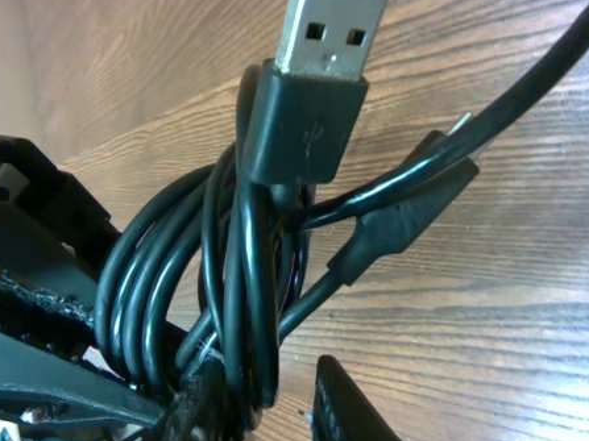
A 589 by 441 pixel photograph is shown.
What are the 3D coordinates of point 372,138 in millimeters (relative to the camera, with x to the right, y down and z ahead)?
(50, -53, 277)

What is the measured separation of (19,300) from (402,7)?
0.242 meters

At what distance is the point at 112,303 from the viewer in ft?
0.328

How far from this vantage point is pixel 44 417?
0.114 meters

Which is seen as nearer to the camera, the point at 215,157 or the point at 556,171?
the point at 556,171

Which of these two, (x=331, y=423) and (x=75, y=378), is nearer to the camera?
(x=331, y=423)

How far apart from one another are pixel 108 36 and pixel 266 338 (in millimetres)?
605

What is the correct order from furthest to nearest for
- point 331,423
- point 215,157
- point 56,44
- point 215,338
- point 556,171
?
point 56,44, point 215,157, point 556,171, point 215,338, point 331,423

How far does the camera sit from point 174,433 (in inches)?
2.37

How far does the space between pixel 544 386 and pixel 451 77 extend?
169mm

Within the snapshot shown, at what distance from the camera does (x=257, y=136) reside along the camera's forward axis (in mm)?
82

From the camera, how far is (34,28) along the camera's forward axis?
83.7 centimetres

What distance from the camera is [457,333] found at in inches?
9.93

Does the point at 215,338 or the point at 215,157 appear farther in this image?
the point at 215,157

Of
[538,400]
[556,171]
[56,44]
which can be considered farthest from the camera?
[56,44]

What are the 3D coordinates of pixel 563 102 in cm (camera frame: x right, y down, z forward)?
(12.3, -5.4, 19.8)

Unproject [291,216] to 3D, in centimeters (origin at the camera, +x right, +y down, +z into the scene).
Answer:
(-0.1, -0.1, 9.7)

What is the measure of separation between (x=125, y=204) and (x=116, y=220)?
0.052 meters

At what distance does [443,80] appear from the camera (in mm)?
238

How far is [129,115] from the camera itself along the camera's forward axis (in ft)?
1.797

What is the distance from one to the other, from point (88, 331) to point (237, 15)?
1.055 ft

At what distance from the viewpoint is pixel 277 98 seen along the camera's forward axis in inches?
3.05

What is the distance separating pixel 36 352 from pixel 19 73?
3.195 feet
